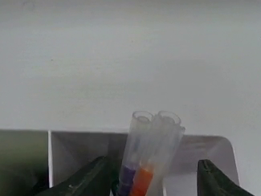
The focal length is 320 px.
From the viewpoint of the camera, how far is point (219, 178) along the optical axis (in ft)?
0.36

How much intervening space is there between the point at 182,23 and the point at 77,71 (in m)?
0.11

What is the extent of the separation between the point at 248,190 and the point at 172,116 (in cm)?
8.6

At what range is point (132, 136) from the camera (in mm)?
165

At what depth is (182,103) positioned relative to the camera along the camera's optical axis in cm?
26.6

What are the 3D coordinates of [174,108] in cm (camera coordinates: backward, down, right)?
(-26.4, 0.9, 3.8)

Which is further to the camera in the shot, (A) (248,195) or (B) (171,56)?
(B) (171,56)

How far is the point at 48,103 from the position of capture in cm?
27.0

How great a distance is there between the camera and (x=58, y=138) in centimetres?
14.7

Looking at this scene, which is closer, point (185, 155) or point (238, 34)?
point (185, 155)

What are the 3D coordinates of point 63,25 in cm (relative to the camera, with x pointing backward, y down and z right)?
(-29.9, -6.4, -6.0)

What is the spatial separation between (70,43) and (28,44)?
0.119 ft

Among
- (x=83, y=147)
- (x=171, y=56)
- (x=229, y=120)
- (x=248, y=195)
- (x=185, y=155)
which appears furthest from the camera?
(x=171, y=56)

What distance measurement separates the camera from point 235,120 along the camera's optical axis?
0.849 feet

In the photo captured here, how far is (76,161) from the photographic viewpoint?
0.570ft

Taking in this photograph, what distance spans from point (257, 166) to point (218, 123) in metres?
0.05

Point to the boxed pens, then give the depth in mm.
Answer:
(143, 172), 162 mm

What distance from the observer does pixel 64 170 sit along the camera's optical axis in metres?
0.15
